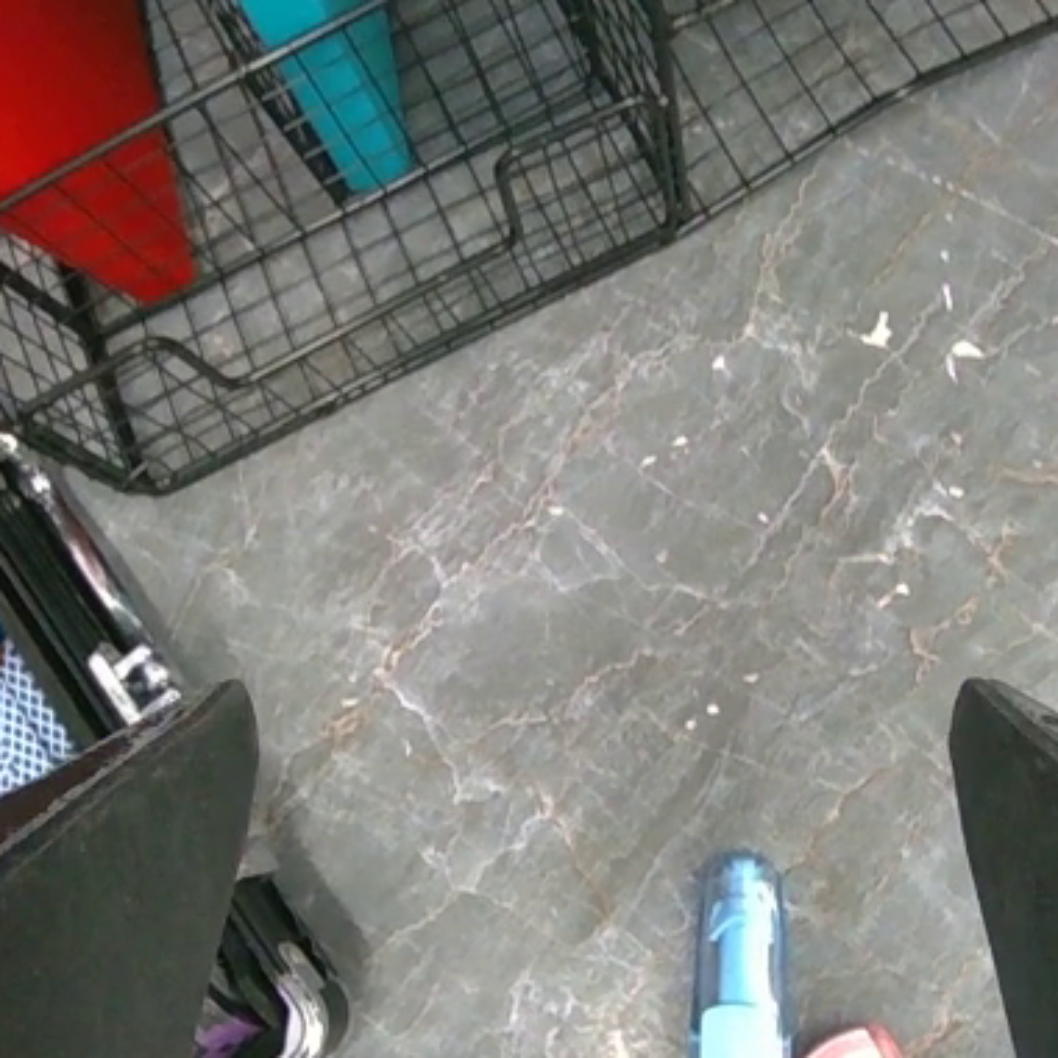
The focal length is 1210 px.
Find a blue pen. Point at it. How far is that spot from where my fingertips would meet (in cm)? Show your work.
Where the fingertips would meet: at (601, 712), depth ≈ 14.9 cm
Blue pen: at (741, 1017), depth ≈ 29.4 cm
Forward = object depth − fingertip depth = 29.4 − 14.9 = 14.5 cm
Right of the fingertips ≈ 3.2 cm
Down from the fingertips ≈ 9.3 cm
Straight-line distance = √(forward² + right² + down²) = √(14.5² + 3.2² + 9.3²) = 17.5 cm
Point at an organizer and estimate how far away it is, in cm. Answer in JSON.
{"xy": [652, 34], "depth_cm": 28.2}
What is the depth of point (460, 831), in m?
0.328
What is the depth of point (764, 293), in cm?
35.5
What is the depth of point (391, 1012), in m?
0.319
